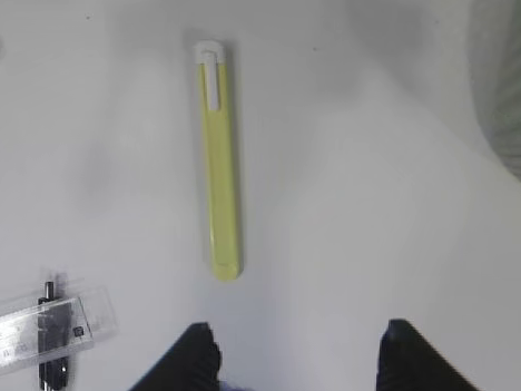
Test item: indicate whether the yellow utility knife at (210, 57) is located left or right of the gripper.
Left
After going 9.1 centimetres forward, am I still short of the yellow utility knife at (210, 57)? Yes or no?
Yes
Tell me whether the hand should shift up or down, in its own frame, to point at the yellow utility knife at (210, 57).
Up
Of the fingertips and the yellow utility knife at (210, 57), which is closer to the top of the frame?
The yellow utility knife at (210, 57)
